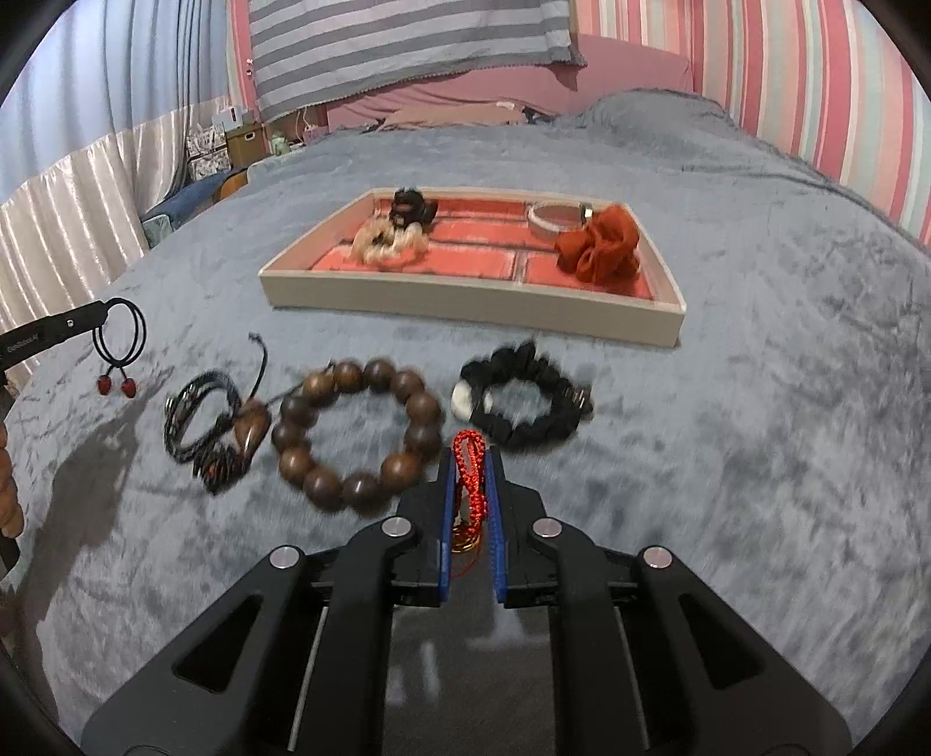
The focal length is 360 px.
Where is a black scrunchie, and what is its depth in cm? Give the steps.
Location: (570, 402)
Opposite edges: (473, 406), (573, 384)
Span in the image = √((573 − 473)² + (406 − 384)²) = 102 px
True span ≈ 5.6 cm
Depth = focal length × true span / span in the image = 360 × 5.6 / 102 = 19.8 cm
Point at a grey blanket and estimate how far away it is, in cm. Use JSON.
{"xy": [767, 450], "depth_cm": 15.5}
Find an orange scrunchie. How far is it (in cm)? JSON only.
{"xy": [599, 253], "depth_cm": 26.2}
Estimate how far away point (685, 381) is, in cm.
20.1
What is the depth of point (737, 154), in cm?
49.5
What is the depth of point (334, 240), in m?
0.366
